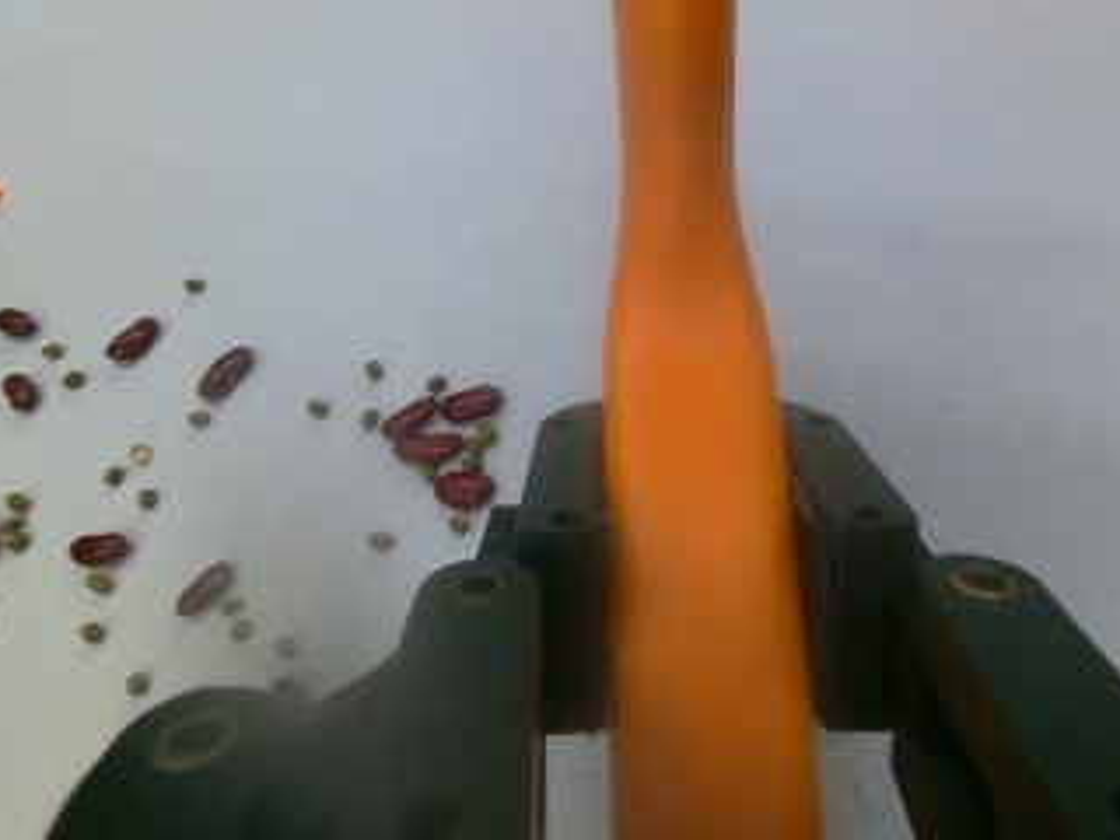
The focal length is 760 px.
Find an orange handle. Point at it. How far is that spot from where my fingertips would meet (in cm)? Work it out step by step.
Where the fingertips would meet: at (674, 463), depth: about 11.2 cm
Orange handle: at (712, 726), depth: about 7.2 cm
Ahead = object depth - fingertip depth = 7.2 - 11.2 = -4.0 cm
Right of the fingertips: about 0.0 cm
Down from the fingertips: about 2.3 cm
Distance = sqrt(ahead^2 + right^2 + down^2) = sqrt((-4.0)^2 + 0.0^2 + 2.3^2) = 4.6 cm
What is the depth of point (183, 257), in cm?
23.9
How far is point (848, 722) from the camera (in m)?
0.078
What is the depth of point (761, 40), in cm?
24.3
